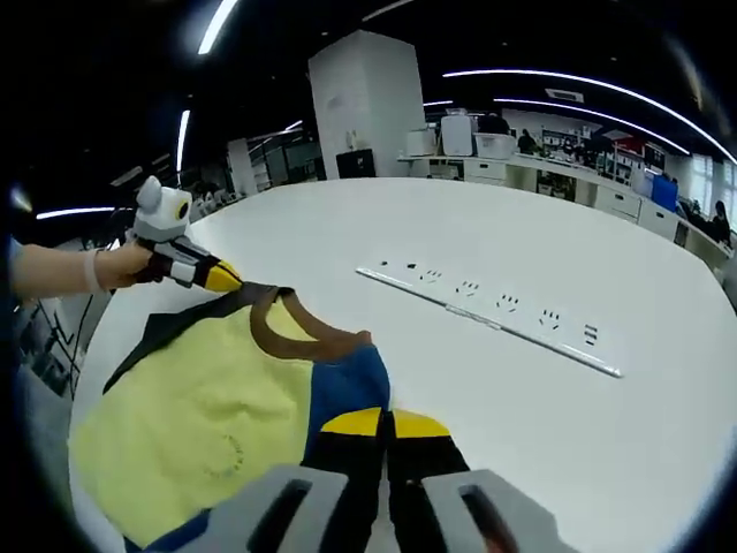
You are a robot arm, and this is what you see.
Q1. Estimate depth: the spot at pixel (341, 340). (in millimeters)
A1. 185 mm

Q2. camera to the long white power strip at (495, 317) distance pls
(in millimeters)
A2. 191 mm

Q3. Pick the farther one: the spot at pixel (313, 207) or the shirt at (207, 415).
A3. The spot at pixel (313, 207)

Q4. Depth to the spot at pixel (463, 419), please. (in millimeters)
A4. 126 mm

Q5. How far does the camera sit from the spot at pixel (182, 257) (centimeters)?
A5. 21 cm

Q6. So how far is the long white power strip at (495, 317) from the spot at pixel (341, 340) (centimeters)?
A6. 13 cm

